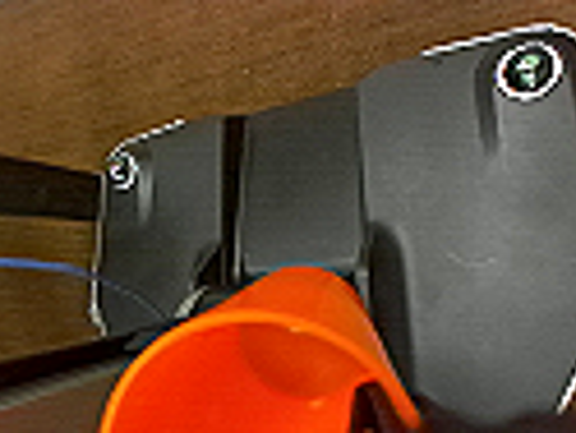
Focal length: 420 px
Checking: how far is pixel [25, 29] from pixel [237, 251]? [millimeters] 856 millimeters
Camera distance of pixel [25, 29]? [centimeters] 101.3 centimeters
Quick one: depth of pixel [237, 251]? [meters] 0.551 meters
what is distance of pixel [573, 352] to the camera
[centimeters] 33.3 centimeters
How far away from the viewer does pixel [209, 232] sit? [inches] 21.5 inches
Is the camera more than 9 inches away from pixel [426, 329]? Yes
